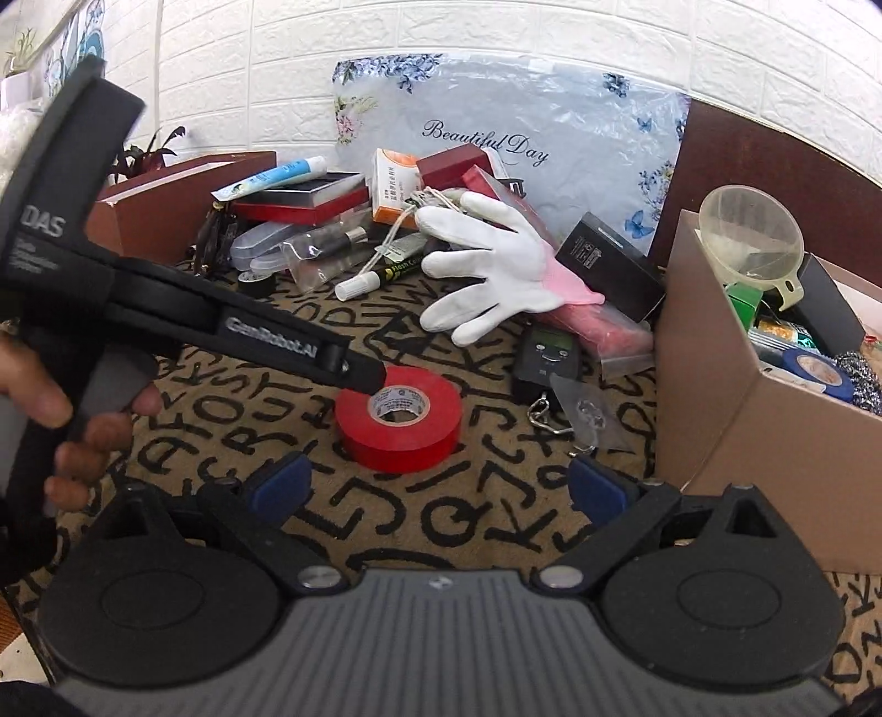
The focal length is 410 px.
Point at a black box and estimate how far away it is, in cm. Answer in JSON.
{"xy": [613, 269], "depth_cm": 33.2}
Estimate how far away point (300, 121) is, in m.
0.560
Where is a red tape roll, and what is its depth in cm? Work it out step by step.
Location: (418, 444)
Edge pixels: (337, 419), (461, 419)
Size in pixels = 461 − 337 = 124 px
Physical size ≈ 6.9 cm
Depth = focal length × physical size ÷ size in pixels = 410 × 6.9 ÷ 124 = 22.8 cm
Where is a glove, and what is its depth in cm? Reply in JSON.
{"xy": [522, 274], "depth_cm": 31.3}
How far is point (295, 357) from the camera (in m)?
0.141
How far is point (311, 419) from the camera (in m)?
0.242
